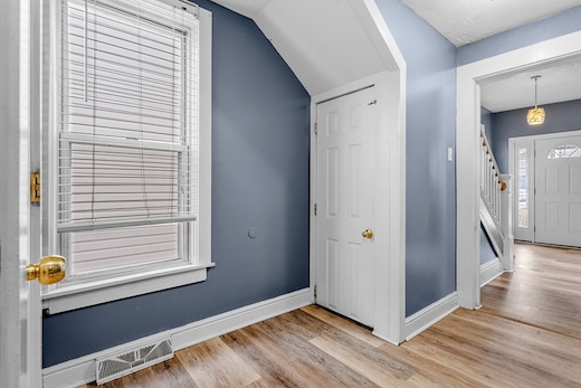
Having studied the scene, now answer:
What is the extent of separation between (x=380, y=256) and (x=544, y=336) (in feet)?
4.66

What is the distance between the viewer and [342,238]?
8.24 feet

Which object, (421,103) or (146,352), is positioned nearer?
(146,352)

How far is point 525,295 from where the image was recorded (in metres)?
2.87

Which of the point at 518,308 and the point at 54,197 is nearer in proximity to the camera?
the point at 54,197

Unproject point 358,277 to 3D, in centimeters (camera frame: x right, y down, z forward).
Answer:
(58, 70, 238)

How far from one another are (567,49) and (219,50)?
2.68 m

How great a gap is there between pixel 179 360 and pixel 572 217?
6.65 metres

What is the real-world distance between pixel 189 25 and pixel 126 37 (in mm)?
413

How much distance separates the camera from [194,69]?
6.98ft

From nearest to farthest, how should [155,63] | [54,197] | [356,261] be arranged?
1. [54,197]
2. [155,63]
3. [356,261]

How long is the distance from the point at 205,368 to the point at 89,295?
0.79 m

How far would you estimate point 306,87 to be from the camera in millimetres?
2694

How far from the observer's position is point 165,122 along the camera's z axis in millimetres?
2086

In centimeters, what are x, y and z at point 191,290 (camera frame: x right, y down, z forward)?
(-68, 68, 214)

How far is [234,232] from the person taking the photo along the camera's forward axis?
7.65ft

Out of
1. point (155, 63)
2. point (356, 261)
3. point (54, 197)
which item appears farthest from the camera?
point (356, 261)

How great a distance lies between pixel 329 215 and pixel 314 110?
991 mm

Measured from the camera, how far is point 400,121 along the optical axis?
2.08 metres

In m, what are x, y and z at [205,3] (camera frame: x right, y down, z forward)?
(-0.60, -1.36, 2.17)

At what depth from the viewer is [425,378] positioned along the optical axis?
1.67 metres

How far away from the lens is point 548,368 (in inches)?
66.9

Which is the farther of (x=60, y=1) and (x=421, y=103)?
(x=421, y=103)
